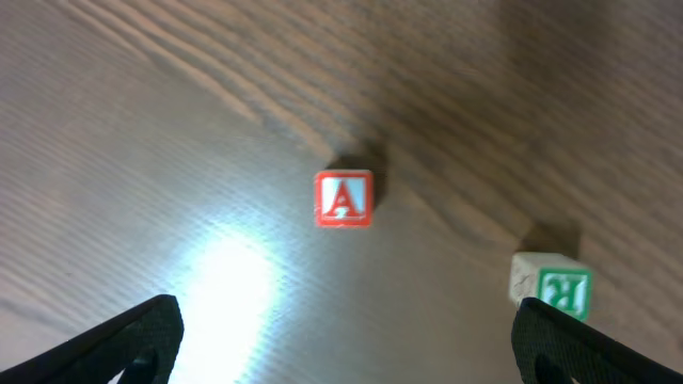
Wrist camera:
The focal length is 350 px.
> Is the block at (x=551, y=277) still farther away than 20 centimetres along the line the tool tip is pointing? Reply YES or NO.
NO
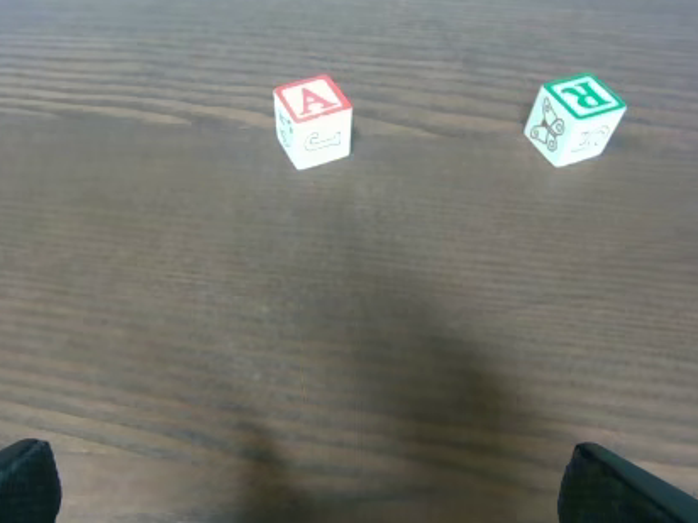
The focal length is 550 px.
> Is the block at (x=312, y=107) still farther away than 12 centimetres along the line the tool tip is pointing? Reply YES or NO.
YES
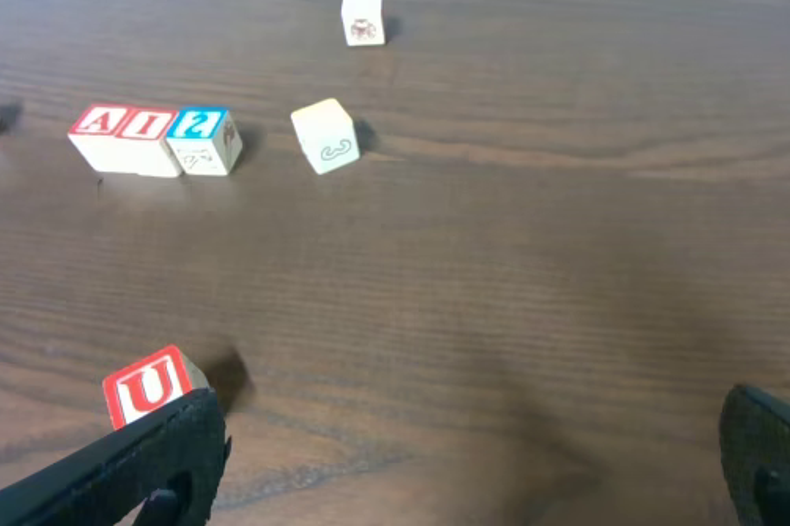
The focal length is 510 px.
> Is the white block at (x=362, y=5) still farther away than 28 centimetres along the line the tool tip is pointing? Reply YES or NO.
YES
